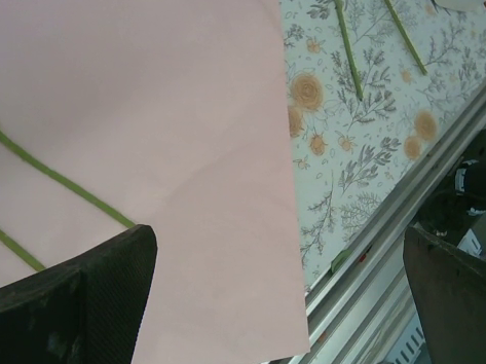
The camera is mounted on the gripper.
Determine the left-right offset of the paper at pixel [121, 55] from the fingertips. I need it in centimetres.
The TCP must translate sideways to align with the paper, by 12.6 centimeters left.

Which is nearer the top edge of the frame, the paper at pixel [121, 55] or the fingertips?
The paper at pixel [121, 55] is nearer the top of the frame than the fingertips.

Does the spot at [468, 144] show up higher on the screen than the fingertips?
Yes.

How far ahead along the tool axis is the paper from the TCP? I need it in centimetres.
The approach-axis offset between the TCP and the paper is 20.3 centimeters.

